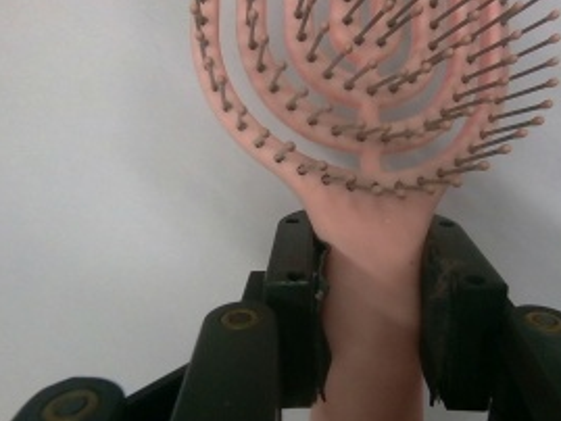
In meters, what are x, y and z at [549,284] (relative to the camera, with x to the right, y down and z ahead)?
(0.090, 0.025, 0.143)

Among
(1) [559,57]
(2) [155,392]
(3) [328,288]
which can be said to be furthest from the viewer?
(1) [559,57]

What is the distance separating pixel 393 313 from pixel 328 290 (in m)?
0.01

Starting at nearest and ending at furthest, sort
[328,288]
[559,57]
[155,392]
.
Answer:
1. [155,392]
2. [328,288]
3. [559,57]

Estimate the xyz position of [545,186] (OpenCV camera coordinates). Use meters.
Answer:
(0.090, -0.008, 0.146)

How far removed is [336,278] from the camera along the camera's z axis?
0.09 metres

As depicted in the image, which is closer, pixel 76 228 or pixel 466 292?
pixel 466 292

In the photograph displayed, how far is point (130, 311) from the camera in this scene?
0.498 feet

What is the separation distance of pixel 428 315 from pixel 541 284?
0.287ft

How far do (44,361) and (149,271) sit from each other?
4.4 cm

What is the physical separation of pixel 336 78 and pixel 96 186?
10.5 cm

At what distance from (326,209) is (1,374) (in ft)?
0.43

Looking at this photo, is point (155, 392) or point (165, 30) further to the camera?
point (165, 30)

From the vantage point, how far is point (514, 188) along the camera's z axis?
147 mm

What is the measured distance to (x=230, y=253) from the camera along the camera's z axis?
0.15 m

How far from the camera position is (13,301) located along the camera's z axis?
155 millimetres

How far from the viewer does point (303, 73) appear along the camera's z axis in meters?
0.08

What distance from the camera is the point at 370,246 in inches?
3.30

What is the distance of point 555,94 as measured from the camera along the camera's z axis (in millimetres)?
149

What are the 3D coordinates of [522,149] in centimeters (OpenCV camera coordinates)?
(8.2, -2.1, 14.8)

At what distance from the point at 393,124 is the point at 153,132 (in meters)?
0.10

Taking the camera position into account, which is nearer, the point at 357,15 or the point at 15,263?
the point at 357,15

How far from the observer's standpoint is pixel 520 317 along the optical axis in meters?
0.07
